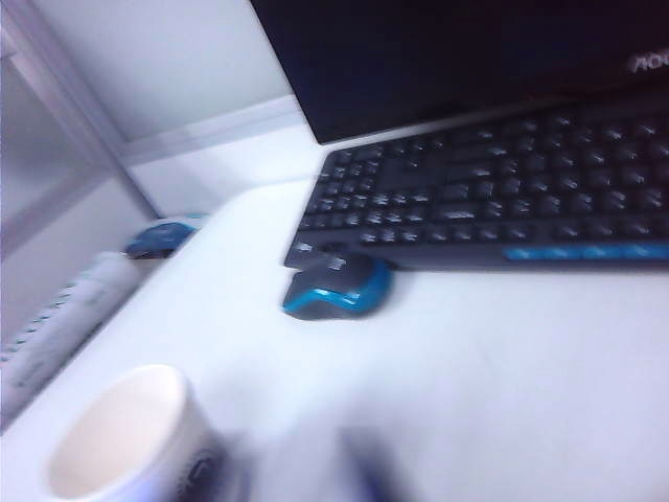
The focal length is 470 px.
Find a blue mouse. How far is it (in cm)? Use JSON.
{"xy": [345, 284], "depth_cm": 34.8}
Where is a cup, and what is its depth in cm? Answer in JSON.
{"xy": [98, 464], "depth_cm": 23.2}
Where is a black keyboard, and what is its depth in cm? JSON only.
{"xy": [560, 185], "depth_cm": 32.3}
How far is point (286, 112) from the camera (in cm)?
55.4
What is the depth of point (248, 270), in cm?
49.4
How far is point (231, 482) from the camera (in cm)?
27.1
